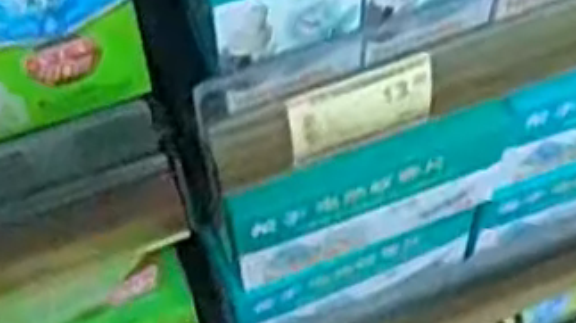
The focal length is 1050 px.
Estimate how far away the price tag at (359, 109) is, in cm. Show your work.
Opposite edges: (288, 134), (432, 83)
Physical size: about 6.6 cm
Size in pixels = sqrt((432 - 288)^2 + (134 - 83)^2) = 153 px
Depth = focal length * physical size / size in pixels = 1050 * 6.6 / 153 = 45.3 cm
